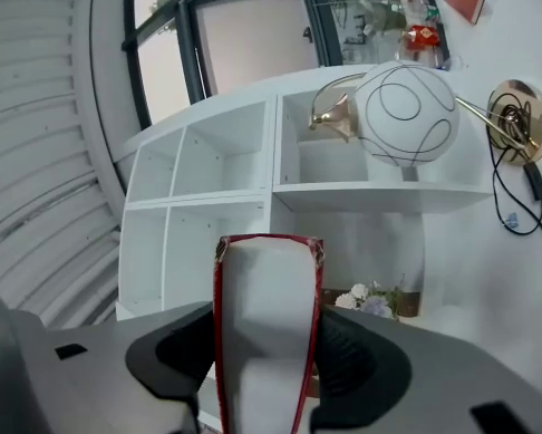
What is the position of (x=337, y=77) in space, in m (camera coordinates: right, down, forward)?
(0.241, -0.501, 0.485)

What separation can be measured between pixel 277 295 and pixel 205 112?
0.86m

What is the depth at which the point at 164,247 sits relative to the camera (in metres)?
0.45

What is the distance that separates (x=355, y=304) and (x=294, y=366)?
0.40 m

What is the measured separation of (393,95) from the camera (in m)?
0.13

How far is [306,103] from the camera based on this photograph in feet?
1.37

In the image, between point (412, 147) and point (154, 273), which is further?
point (154, 273)

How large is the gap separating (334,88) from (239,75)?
0.94 meters

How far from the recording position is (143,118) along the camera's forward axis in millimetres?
1186

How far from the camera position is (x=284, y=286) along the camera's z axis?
7.6 centimetres

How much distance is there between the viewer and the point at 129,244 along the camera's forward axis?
0.59m

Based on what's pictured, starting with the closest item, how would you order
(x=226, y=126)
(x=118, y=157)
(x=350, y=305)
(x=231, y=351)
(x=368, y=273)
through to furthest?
(x=231, y=351)
(x=350, y=305)
(x=226, y=126)
(x=368, y=273)
(x=118, y=157)

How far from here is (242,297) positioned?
7.6 centimetres

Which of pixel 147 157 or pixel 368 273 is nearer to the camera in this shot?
pixel 147 157

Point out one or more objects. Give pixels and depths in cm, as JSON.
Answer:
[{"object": "book", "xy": [267, 345], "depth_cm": 7.2}]

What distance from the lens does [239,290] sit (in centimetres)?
7.6

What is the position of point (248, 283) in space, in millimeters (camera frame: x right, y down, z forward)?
(-11, 32, 77)

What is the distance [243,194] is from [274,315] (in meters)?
0.34
